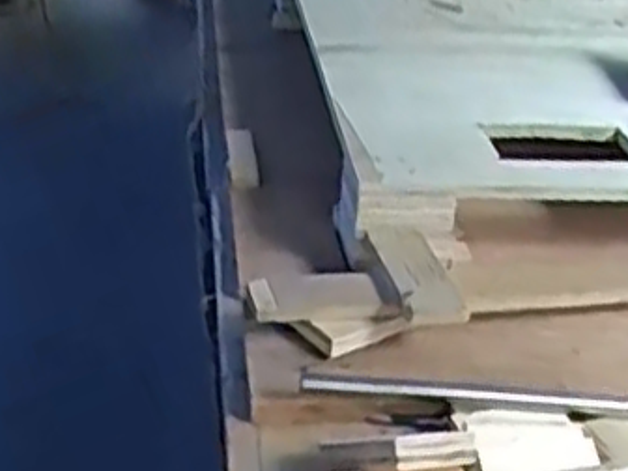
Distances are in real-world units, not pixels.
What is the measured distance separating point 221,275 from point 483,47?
1.272 ft

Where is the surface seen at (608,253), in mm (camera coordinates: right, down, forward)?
(269, 16, 1040)

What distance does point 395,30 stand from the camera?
1.246m

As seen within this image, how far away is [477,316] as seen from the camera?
0.934m

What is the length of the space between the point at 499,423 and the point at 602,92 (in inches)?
20.90

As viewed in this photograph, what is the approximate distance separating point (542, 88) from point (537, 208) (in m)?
0.198

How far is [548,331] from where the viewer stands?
0.960 metres

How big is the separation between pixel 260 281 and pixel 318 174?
0.266 meters

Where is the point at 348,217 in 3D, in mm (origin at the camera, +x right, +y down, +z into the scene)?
(34, -17, 1119)

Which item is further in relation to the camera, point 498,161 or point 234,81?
point 234,81

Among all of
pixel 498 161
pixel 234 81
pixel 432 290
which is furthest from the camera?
pixel 234 81

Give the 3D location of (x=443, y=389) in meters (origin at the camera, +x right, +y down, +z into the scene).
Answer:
(0.098, 0.116, 0.861)

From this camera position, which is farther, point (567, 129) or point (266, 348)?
point (567, 129)

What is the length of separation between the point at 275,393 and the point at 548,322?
0.825 feet

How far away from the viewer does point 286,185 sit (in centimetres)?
119.7

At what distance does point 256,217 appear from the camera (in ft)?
3.827

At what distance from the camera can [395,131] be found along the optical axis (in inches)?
43.37

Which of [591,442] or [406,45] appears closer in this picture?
[591,442]

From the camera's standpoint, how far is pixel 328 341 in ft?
3.058

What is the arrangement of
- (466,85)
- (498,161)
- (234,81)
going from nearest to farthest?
1. (498,161)
2. (466,85)
3. (234,81)

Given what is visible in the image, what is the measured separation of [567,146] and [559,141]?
0.038 feet

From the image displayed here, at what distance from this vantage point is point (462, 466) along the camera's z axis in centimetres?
76.7

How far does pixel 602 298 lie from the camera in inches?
39.05
